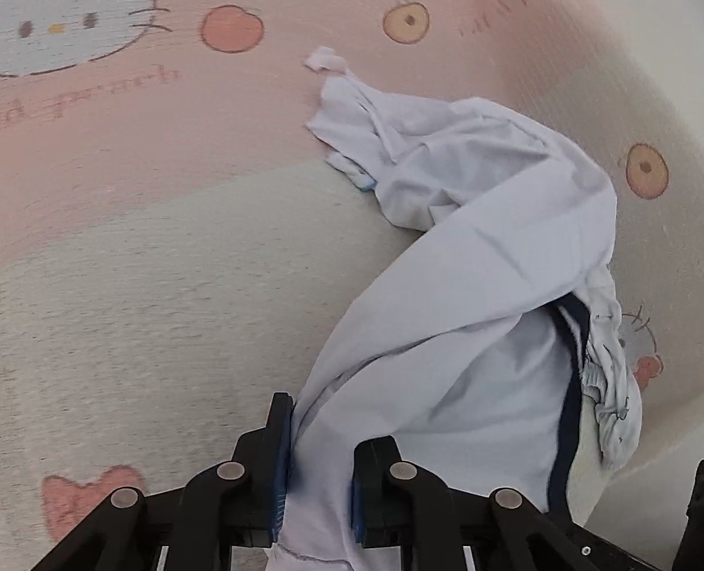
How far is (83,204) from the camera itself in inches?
6.46

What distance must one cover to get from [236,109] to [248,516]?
0.858 feet

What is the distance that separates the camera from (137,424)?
136 millimetres

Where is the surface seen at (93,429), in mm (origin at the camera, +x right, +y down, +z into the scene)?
(-122, 68, 122)

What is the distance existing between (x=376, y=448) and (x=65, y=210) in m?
0.21

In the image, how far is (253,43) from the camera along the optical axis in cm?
24.7

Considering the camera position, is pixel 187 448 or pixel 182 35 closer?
pixel 187 448

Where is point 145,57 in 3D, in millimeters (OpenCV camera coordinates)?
(-155, -186, 198)

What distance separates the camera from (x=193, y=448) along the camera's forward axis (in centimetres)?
14.1

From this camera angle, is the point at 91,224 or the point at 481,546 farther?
the point at 91,224

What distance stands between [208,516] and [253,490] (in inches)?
0.58

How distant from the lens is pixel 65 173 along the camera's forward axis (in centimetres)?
15.9

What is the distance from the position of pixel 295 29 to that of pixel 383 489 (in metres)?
0.35

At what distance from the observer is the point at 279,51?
0.851 ft

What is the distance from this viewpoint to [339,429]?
0.10 meters

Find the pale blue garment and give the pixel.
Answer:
(468, 277)

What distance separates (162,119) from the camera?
0.669 feet

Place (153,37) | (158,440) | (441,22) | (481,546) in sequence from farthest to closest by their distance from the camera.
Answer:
(441,22), (153,37), (158,440), (481,546)
